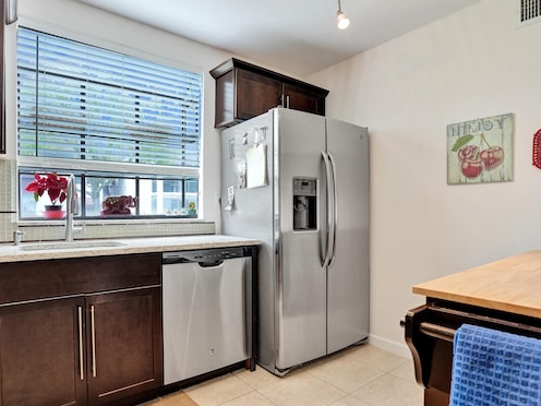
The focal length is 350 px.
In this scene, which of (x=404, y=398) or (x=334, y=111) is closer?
(x=404, y=398)

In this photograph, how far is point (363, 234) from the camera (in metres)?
2.97

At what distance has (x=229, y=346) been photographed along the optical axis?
2.44 metres

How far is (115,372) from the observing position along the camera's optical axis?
2.00 meters

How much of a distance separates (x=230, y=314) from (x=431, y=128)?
2.05 meters

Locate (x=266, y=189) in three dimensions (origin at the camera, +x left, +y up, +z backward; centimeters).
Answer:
(2, 10, -255)

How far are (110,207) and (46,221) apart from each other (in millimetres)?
437

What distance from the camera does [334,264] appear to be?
2.73m

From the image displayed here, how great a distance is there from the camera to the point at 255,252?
8.57 feet

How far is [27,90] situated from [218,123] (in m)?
1.34

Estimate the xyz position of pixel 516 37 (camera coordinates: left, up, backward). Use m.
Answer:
(-1.60, 1.08, -2.17)

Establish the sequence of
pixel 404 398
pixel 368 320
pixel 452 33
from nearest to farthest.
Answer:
pixel 404 398
pixel 452 33
pixel 368 320

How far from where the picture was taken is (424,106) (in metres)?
2.67

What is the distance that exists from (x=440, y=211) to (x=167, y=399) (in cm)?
227

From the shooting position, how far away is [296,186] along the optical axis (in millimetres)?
2583

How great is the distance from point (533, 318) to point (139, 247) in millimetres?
1910

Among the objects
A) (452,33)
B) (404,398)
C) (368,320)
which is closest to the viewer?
(404,398)

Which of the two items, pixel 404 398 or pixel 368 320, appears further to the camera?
pixel 368 320

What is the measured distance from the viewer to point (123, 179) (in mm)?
2843

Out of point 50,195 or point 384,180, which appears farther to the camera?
point 384,180

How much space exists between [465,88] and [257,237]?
186 cm

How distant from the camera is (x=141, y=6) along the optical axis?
2.54 m

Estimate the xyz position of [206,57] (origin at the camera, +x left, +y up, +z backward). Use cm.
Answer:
(55, 128, -314)
